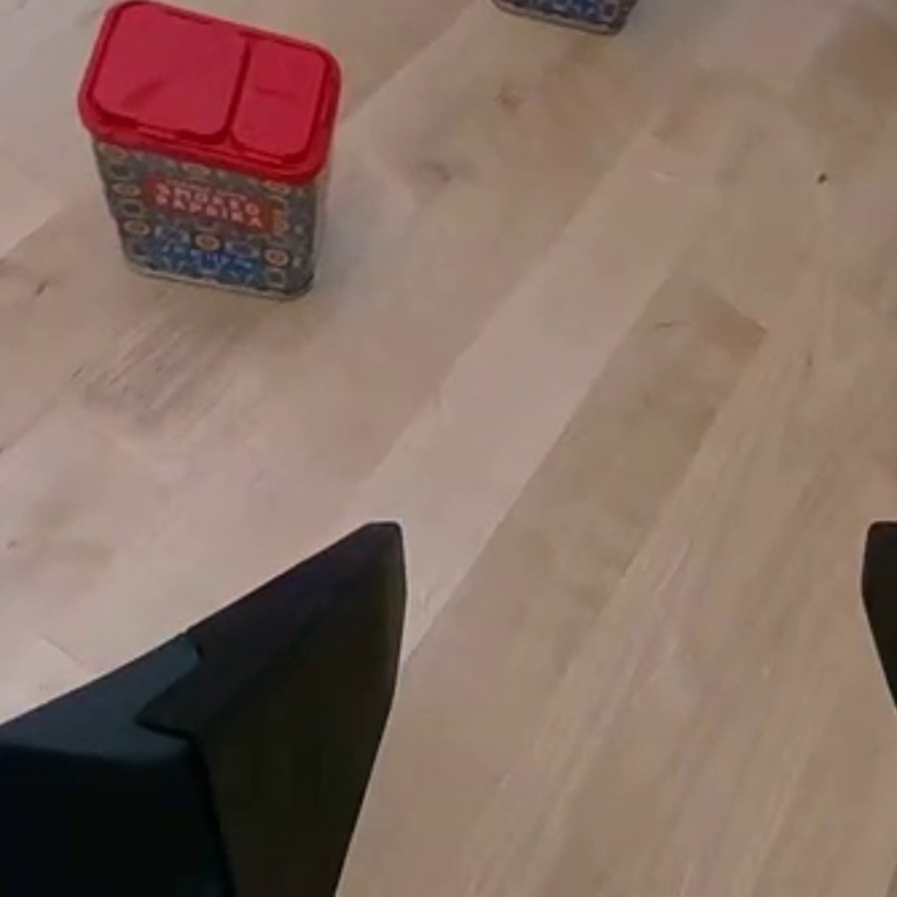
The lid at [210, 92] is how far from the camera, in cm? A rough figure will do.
24 centimetres.
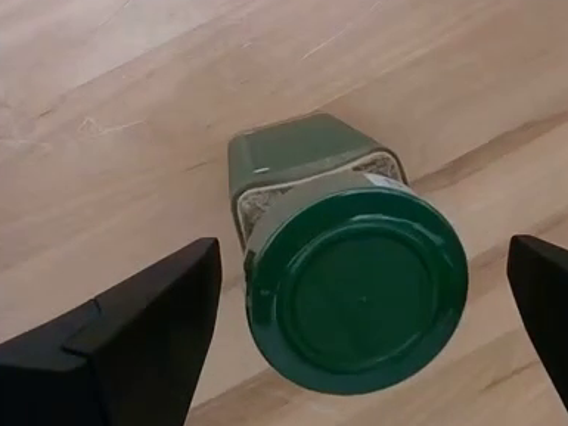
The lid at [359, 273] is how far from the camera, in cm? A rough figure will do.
9 centimetres.
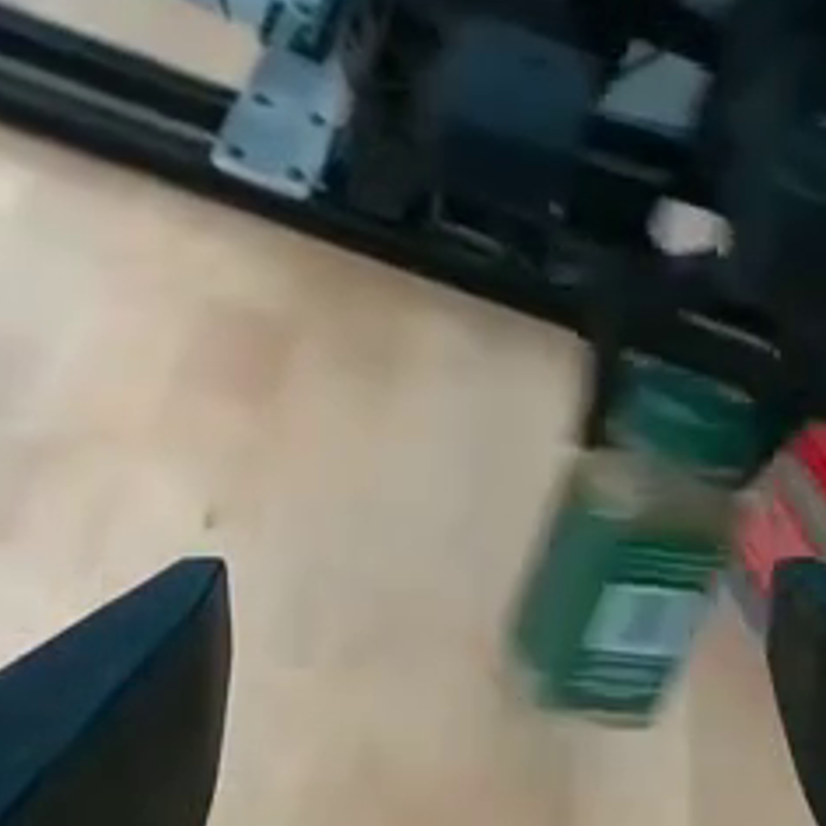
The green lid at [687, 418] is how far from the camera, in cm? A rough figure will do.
31 centimetres.
